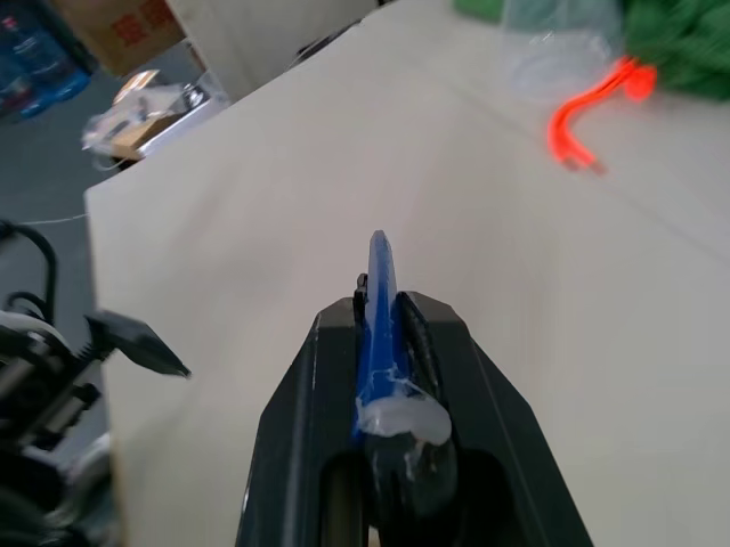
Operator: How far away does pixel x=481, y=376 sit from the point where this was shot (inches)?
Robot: ~2.6 inches
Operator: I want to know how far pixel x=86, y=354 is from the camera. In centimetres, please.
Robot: ~24.4 centimetres
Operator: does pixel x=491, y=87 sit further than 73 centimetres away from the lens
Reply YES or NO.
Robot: NO
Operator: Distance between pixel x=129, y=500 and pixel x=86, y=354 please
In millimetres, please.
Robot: ~127 millimetres
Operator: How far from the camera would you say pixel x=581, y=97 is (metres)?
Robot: ~0.364 metres
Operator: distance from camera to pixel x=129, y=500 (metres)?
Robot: ~0.305 metres
